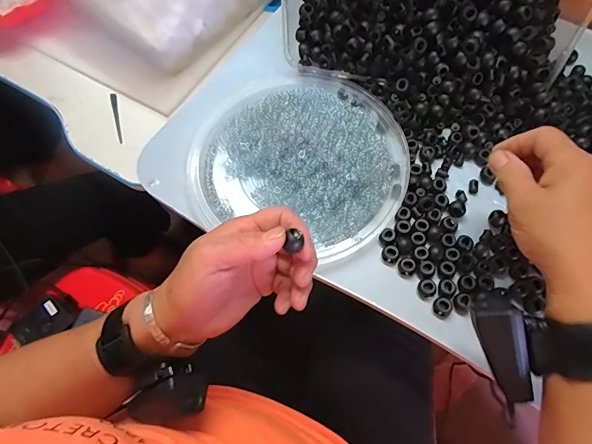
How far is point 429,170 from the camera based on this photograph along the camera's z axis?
417 mm

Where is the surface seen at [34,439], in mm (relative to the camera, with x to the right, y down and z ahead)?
(-150, 127, 235)

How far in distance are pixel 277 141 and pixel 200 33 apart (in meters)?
0.290

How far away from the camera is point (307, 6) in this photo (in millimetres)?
452

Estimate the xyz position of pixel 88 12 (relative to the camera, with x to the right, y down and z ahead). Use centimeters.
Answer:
(-32.1, -32.7, 64.6)

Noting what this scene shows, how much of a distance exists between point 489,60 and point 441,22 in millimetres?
66

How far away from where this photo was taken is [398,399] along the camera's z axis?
1.442 feet

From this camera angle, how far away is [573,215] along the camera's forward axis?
0.245 metres

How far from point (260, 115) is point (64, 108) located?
0.363 metres

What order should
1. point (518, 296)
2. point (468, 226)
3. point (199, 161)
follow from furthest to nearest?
point (199, 161)
point (468, 226)
point (518, 296)

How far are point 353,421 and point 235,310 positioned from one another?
0.770ft

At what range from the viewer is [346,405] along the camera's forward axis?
44.8 centimetres

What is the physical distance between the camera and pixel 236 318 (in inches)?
12.64

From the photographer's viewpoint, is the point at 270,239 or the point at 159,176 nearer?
the point at 270,239

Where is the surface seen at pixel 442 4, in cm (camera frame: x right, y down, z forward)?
(16.0, -23.5, 41.4)

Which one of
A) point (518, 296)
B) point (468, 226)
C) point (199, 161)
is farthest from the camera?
point (199, 161)

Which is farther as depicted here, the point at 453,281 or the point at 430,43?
the point at 430,43

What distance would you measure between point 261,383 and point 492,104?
41.8cm

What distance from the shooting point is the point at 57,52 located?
675 mm

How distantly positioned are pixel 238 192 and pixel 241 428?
234 millimetres

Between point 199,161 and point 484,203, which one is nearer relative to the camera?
point 484,203

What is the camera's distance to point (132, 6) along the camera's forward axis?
0.523 metres

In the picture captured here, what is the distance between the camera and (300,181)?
411 mm
